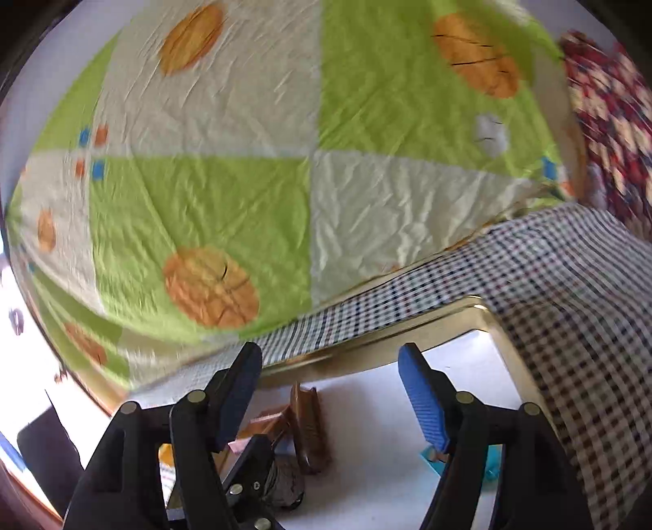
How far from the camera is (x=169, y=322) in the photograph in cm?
38.8

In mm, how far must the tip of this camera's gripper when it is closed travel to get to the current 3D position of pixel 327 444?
113

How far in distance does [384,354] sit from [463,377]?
7.7 centimetres

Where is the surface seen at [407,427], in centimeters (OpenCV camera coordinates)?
(5.9, 11.1, 16.0)

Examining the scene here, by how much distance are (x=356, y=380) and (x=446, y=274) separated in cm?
17.5

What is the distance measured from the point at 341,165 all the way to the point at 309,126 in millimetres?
65

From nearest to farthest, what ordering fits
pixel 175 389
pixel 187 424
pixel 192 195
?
pixel 187 424, pixel 192 195, pixel 175 389

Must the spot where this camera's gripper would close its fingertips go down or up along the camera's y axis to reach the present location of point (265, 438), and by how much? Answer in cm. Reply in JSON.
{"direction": "down", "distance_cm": 6.1}

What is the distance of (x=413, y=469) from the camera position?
126mm

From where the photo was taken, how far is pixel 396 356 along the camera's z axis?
0.221 metres

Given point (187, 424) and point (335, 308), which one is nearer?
point (187, 424)

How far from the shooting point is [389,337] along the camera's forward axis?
0.214 meters

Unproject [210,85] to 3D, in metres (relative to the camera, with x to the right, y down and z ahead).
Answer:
(-0.162, -0.267, 0.237)

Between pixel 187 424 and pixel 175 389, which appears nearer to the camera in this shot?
pixel 187 424

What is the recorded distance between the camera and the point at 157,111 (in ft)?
0.799

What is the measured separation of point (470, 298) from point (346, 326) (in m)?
0.179

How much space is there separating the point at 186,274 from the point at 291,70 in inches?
13.05

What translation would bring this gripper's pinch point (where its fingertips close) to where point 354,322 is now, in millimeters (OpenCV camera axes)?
(33, 18, 199)

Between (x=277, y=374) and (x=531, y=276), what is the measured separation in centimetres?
30.0

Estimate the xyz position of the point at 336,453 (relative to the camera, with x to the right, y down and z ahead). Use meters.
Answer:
(0.006, 0.140, 0.168)

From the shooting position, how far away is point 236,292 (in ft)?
1.171

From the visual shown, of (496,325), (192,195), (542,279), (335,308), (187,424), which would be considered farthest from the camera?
(335,308)

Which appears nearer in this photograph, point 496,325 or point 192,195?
point 496,325

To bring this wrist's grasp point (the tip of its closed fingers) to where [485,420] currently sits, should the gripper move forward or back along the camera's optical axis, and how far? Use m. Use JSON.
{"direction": "back", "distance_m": 0.069}

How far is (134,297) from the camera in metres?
0.364

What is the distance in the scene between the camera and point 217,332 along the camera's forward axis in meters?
0.396

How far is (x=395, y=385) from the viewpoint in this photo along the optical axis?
0.202 metres
